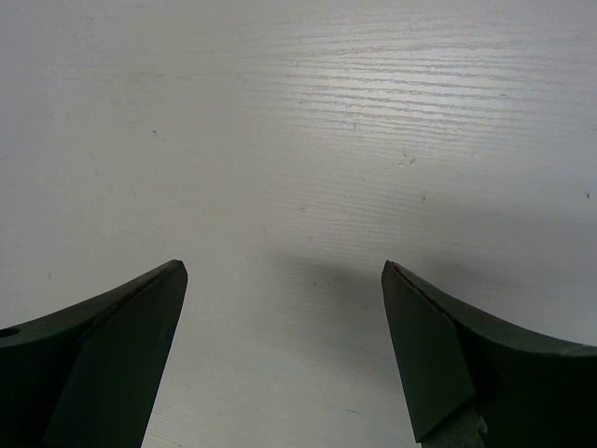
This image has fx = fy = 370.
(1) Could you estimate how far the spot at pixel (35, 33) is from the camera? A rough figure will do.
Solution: 30 centimetres.
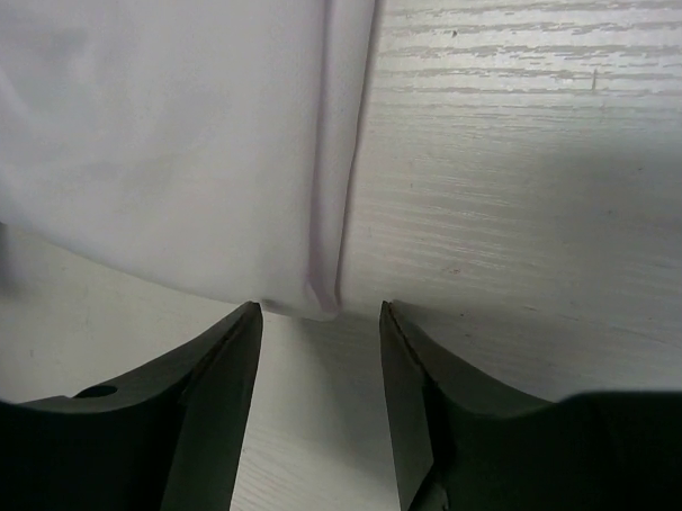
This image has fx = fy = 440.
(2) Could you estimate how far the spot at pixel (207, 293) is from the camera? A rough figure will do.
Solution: 18 centimetres.
